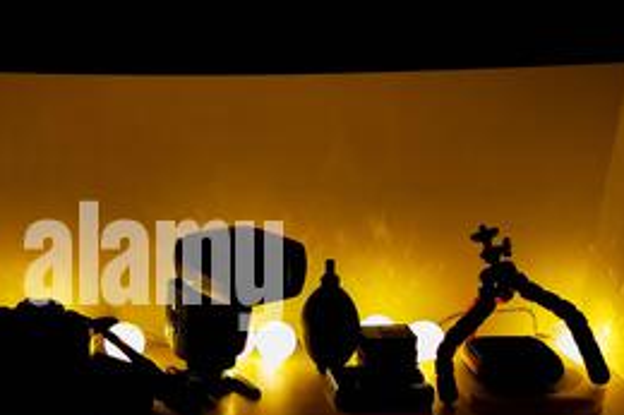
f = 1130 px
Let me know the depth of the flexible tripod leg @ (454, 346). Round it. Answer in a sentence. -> From the lens, the flexible tripod leg @ (454, 346) is about 112 centimetres away.
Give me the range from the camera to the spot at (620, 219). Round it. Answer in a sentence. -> Looking through the camera, the spot at (620, 219) is about 119 centimetres away.
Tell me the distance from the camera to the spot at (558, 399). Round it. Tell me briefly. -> The scene depth at the spot at (558, 399) is 108 centimetres.
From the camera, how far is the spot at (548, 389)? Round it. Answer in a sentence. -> Along the camera's viewing axis, the spot at (548, 389) is 109 centimetres out.
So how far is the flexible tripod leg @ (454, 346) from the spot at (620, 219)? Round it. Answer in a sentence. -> The vector from the flexible tripod leg @ (454, 346) to the spot at (620, 219) has a length of 24 centimetres.
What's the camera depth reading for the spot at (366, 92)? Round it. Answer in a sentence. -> The range from the camera to the spot at (366, 92) is 119 centimetres.
